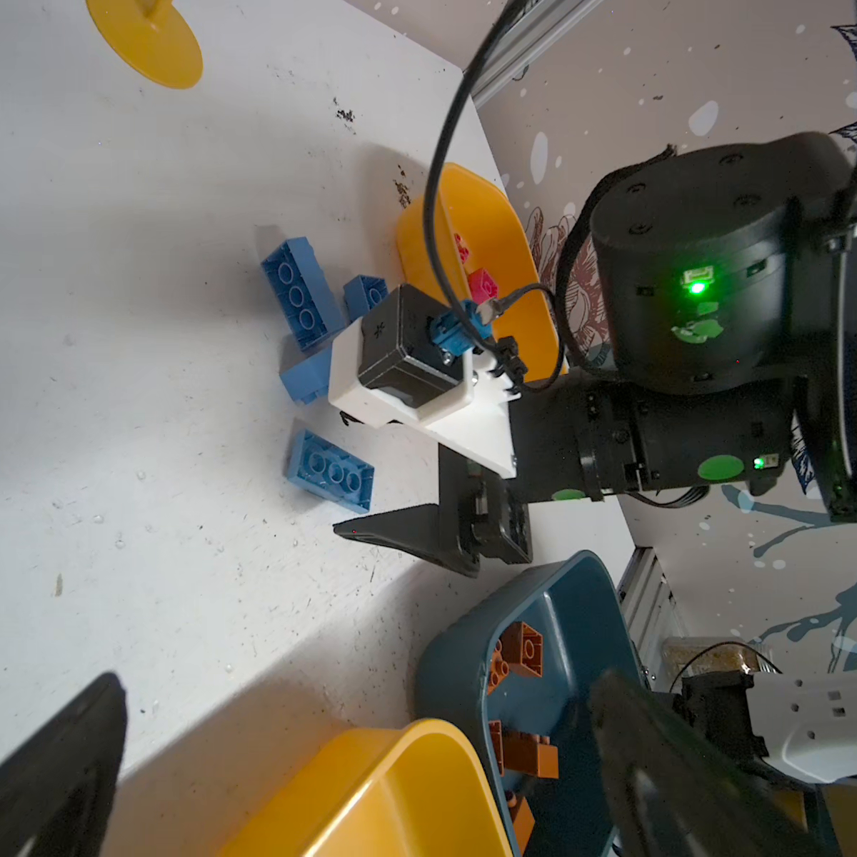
- the smaller yellow tray at (393, 793) up/down from approach axis (gripper frame): down 228 mm
- finger-to-blue brick at (326, 471) gap: 218 mm
- lateral correction for the smaller yellow tray at (393, 793): right 22 mm
- the smaller yellow tray at (393, 793) forward offset from the gripper tips along the approach axis: 102 mm
